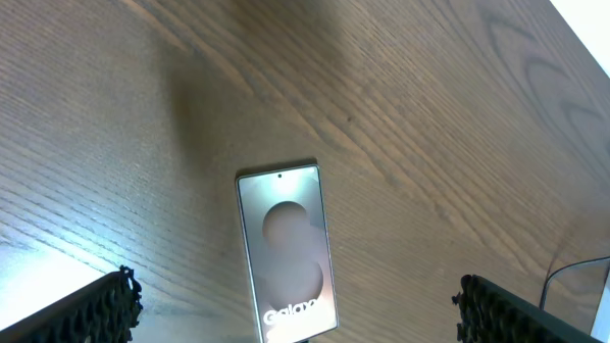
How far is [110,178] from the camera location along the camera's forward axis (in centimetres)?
24.7

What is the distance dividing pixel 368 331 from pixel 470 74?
322 millimetres

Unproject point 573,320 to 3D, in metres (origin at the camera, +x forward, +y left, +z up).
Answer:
(0.510, -0.420, -0.232)

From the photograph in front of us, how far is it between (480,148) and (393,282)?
0.201 meters

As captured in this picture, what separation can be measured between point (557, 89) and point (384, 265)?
14.79 inches

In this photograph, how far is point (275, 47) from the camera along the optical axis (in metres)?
0.299

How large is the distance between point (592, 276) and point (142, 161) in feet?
2.213

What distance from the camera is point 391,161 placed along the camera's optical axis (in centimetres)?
35.5

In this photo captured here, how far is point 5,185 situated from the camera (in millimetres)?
222

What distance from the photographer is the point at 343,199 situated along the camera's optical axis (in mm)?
332

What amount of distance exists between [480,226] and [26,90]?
472mm

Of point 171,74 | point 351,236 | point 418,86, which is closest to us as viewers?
point 171,74

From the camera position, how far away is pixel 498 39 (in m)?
0.421

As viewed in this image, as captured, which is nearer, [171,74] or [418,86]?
[171,74]

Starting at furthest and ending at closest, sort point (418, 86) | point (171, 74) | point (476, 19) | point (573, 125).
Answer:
point (573, 125)
point (476, 19)
point (418, 86)
point (171, 74)

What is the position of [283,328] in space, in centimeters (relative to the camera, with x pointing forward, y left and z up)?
(30.1, 2.0, -14.4)

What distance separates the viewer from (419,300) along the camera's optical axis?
0.377m

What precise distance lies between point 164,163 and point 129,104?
0.051 meters

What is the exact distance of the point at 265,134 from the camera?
29.7cm

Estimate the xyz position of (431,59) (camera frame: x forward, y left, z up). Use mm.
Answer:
(376, -144, 126)

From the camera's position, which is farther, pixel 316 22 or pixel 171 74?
pixel 316 22

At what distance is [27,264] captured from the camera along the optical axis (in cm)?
22.7

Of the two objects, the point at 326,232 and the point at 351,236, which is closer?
the point at 326,232
